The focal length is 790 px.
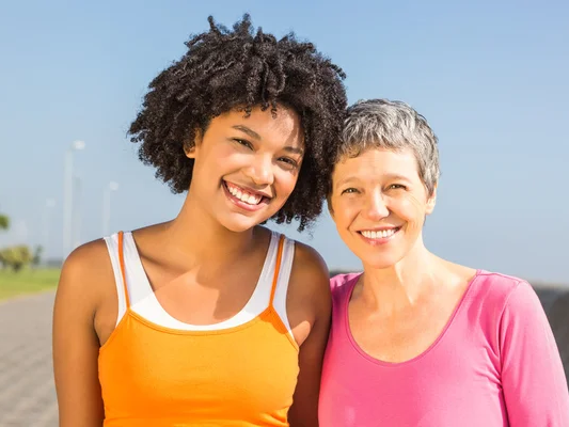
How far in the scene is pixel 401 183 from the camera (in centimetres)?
278

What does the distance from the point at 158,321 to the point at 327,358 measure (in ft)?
2.20

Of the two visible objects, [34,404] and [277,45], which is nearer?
[277,45]

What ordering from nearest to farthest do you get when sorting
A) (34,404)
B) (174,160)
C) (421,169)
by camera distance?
(421,169), (174,160), (34,404)

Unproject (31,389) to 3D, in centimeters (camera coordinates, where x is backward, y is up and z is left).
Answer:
(-898, -200, 288)

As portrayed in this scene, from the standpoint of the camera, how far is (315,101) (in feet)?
9.62

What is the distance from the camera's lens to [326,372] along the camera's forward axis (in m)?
3.03

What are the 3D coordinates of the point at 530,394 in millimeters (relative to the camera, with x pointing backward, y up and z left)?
(-2585, -593, -805)

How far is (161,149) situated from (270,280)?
29.9 inches

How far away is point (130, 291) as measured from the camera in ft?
9.68

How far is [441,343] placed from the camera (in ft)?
9.00

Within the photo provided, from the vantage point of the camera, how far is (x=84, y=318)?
2.97m

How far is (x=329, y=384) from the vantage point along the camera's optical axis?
2.97 m

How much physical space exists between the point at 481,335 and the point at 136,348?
4.03 ft

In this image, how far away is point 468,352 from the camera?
106 inches

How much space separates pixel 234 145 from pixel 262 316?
2.14ft

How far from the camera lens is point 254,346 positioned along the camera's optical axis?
2.91 metres

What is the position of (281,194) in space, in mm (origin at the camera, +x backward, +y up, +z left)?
(-2932, 69, 12)

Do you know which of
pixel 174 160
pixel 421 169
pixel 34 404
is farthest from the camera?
pixel 34 404

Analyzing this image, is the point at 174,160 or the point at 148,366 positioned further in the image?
the point at 174,160

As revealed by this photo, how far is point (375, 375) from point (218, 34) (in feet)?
4.74

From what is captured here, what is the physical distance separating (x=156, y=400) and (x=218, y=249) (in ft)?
2.08

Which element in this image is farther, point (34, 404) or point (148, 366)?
point (34, 404)
